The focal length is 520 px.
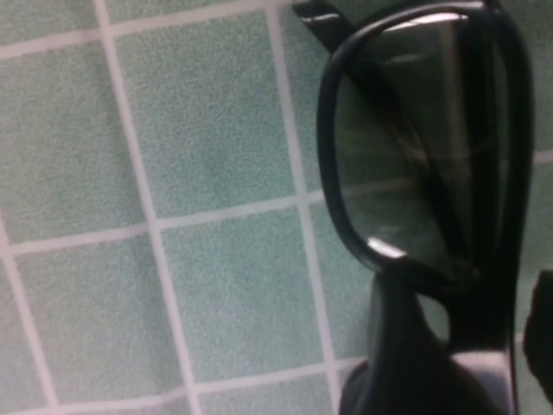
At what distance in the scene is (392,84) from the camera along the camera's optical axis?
117 mm

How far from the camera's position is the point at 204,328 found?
14.4cm

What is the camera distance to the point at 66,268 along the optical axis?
141 millimetres

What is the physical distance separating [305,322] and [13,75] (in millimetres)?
98

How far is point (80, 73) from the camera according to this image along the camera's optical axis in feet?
0.429

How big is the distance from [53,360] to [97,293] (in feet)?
0.077

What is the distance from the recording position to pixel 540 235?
13.6 cm

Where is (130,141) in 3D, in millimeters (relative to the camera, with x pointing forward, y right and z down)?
(134, -37, -20)

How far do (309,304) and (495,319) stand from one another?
1.84 inches

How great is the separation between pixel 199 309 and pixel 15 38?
0.270 feet

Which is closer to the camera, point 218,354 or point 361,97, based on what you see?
point 361,97

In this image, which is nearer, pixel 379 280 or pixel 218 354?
pixel 379 280

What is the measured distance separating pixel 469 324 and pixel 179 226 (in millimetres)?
75

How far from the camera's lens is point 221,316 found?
144 mm

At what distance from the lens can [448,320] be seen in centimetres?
12.1

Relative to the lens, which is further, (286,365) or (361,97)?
(286,365)

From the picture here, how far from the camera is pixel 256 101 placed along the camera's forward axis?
0.432 feet

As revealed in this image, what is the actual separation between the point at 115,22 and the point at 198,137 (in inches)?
1.33

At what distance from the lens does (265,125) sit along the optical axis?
133 millimetres

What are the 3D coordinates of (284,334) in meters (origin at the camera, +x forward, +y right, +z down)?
(0.145, 0.003, 0.032)

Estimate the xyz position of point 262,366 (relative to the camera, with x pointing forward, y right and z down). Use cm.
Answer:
(14.7, -0.3, 4.1)
